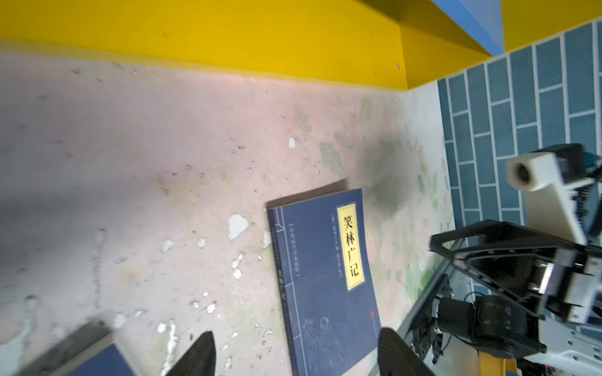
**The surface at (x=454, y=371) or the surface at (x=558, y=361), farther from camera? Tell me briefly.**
Probably the surface at (x=454, y=371).

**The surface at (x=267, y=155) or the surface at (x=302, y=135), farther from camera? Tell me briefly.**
Probably the surface at (x=302, y=135).

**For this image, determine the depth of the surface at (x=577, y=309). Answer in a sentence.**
That's 0.195 meters.

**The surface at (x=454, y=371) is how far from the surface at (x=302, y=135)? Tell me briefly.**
Roughly 0.672 meters.

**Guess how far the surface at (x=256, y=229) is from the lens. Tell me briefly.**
Maybe 0.213 meters.

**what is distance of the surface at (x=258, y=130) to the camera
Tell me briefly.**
Maybe 0.224 meters.

